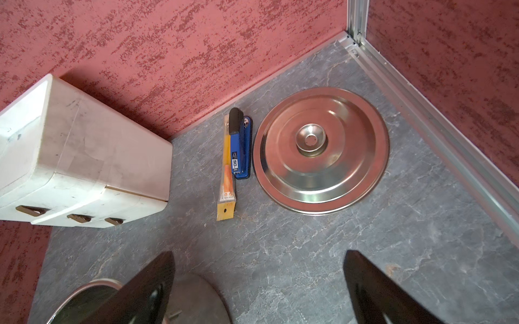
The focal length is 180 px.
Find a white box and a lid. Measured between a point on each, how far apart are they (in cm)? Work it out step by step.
White box: pixel (84, 157), depth ~ 33.5 cm
Lid: pixel (351, 135), depth ~ 34.0 cm
Difference across the image ~ 49.5 cm
Depth difference = 34.0 - 33.5 = 0.5 cm
Straight-line distance = sqrt(difference across the image**2 + depth difference**2) = sqrt(49.5**2 + 0.5**2) = 49.5 cm
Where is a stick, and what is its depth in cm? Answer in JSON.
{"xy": [226, 168], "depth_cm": 42.2}
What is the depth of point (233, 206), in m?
0.382
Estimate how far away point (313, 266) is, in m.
0.301
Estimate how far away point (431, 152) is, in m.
0.292
